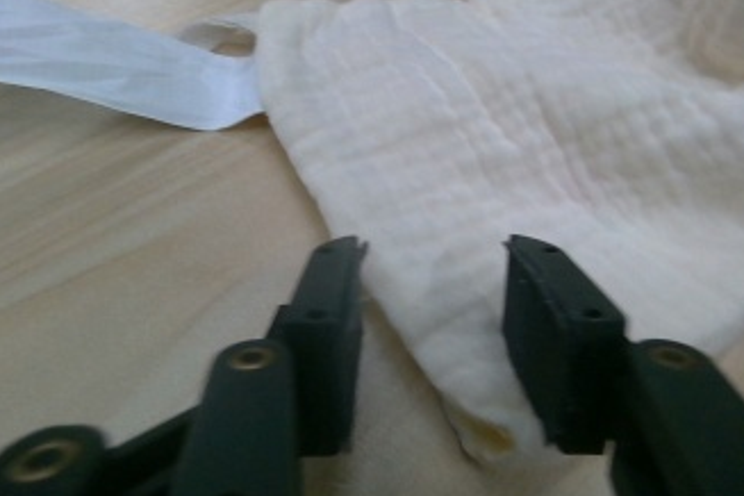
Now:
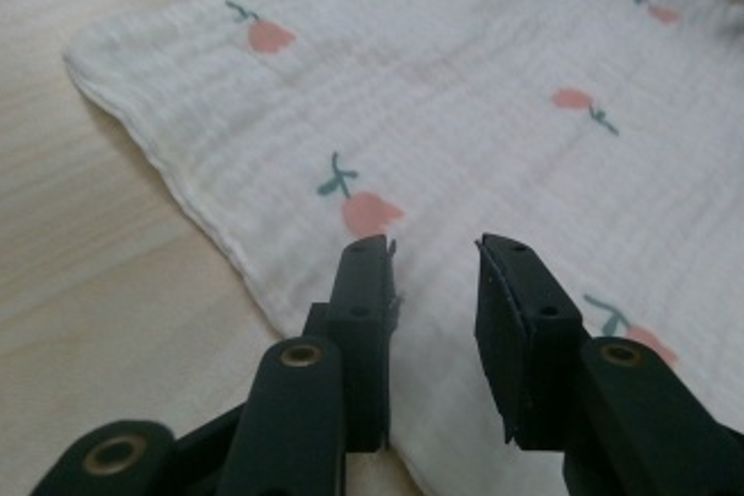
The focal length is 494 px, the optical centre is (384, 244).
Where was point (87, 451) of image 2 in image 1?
on the gripper
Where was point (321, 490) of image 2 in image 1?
on the gripper
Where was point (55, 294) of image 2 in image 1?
out of view
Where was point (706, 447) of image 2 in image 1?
on the gripper
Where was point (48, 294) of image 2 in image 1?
out of view
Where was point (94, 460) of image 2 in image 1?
on the gripper
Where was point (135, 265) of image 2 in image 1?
[52, 298]
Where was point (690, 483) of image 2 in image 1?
on the gripper
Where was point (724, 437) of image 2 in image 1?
on the gripper
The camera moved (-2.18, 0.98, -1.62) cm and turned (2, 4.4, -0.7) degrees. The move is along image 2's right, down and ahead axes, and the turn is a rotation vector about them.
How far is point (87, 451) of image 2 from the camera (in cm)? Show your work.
Same point in image 1: it moves with the camera, so can't triangulate
Depth by eye ≈ 5.5 cm
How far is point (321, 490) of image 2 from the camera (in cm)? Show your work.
Same point in image 1: it moves with the camera, so can't triangulate
Depth by eye ≈ 4.8 cm
